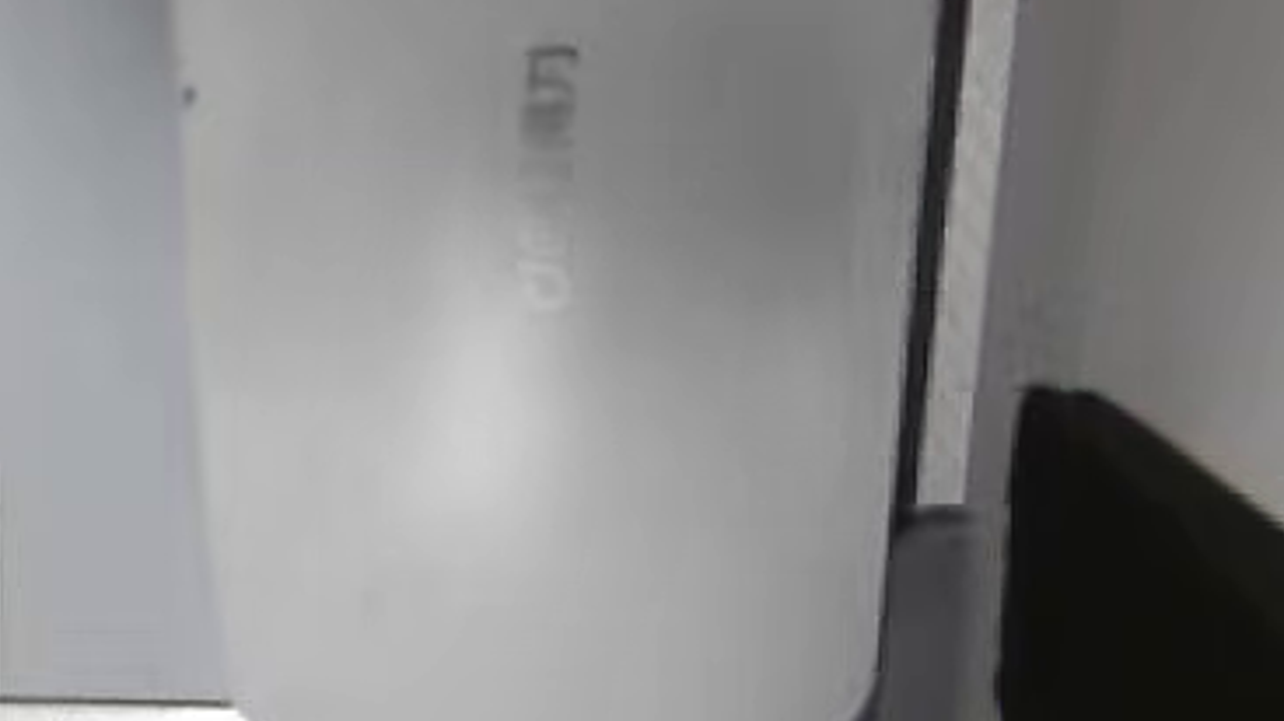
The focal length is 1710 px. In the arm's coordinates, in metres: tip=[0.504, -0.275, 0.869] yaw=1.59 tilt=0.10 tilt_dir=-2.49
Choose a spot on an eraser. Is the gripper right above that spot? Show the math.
Eraser: pixel (558, 54)
Going straight down, the gripper lands at: (507, 306)
Offset right in the picture ≈ 0.004 m
Offset up in the picture ≈ 0.023 m
Picture right, in the arm's axes = (cos(yaw), sin(yaw)) = (cos(1.59), sin(1.59)) = (-0.019, 1.000)
Picture up, in the arm's axes = (-sin(yaw), cos(yaw)) = (-1.000, -0.019)
Move = offset right × picture right + offset up × picture up = 0.004 × (-0.019, 1.000) + 0.023 × (-1.000, -0.019) = (-0.023, 0.004) m
Target = tip + move = (0.504, -0.275) + (-0.023, 0.004) = (0.481, -0.271) m
Length of the move = √((-0.023)² + 0.004²) = 0.023 m
Lined up (within 0.02 m)? 0.023 ≥ 0.02, so no
